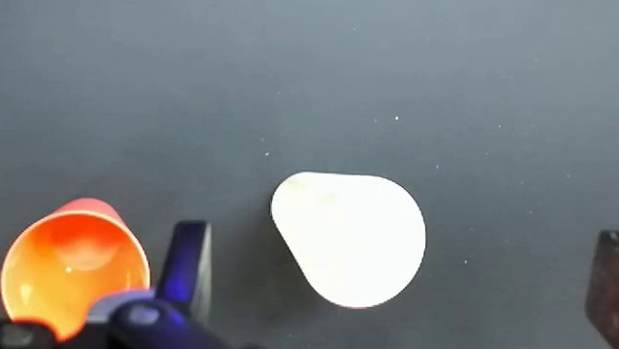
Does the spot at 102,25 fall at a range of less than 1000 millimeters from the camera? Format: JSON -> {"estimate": true}
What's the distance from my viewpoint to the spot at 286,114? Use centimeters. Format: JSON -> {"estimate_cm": 61.0}
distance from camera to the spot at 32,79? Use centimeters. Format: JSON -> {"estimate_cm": 55.2}
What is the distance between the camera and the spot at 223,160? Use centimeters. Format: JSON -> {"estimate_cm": 60.0}
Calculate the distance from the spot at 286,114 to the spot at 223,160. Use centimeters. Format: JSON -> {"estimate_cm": 6.7}
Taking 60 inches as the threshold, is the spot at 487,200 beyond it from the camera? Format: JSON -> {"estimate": false}
